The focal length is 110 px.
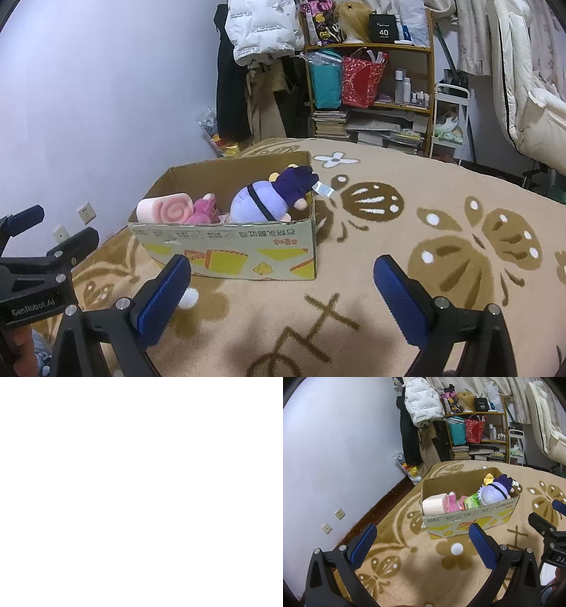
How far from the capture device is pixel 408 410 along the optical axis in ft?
2.474

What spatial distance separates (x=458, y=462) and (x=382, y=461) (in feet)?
2.734

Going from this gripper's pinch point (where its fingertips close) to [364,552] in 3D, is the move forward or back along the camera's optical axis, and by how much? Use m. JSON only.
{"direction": "back", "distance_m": 0.060}

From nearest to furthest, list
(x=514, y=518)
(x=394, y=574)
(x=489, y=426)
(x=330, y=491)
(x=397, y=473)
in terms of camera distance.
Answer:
(x=394, y=574), (x=514, y=518), (x=330, y=491), (x=489, y=426), (x=397, y=473)

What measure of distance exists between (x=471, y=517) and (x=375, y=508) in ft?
3.641

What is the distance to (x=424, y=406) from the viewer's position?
726 millimetres

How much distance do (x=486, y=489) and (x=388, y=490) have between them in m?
1.191

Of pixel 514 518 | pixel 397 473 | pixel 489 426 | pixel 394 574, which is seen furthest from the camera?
pixel 397 473

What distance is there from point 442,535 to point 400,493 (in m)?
1.173

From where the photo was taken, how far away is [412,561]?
0.793 ft

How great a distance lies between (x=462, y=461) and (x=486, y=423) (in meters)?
0.823

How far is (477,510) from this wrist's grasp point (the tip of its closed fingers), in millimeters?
134

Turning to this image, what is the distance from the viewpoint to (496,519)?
0.228 m

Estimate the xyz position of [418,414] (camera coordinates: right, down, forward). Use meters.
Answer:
(-0.039, -0.649, 0.742)

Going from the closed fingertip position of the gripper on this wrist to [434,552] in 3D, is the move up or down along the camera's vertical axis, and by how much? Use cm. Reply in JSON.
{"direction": "down", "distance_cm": 12.1}

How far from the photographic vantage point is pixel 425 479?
1.999ft

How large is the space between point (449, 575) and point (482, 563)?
0.085 meters

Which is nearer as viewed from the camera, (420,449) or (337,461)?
(337,461)

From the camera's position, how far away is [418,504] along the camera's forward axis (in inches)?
16.99

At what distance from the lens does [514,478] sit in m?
0.380

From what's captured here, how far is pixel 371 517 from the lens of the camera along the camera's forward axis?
1079mm

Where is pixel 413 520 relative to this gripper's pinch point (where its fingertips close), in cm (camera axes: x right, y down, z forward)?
(-3.4, 6.3, 24.0)

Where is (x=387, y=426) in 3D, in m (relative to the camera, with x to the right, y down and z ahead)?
(-0.416, -0.781, 1.074)

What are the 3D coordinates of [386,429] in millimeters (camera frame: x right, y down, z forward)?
(-430, -742, 1064)

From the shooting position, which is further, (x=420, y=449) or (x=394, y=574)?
(x=420, y=449)

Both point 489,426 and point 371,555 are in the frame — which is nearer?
point 371,555

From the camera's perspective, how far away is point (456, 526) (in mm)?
243
